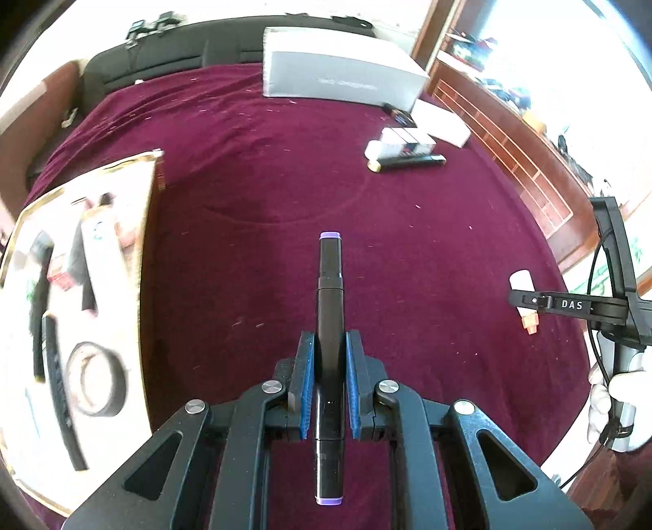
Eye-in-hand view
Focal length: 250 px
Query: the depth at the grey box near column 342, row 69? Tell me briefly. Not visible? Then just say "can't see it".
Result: Estimated at 31.0 cm.
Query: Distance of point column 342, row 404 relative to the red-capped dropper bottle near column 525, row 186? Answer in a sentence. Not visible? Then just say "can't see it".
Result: can't see it
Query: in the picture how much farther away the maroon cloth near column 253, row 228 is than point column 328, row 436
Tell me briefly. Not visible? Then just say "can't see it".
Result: Roughly 13.1 cm farther from the camera.
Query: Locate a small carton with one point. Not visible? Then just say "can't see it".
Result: column 403, row 143
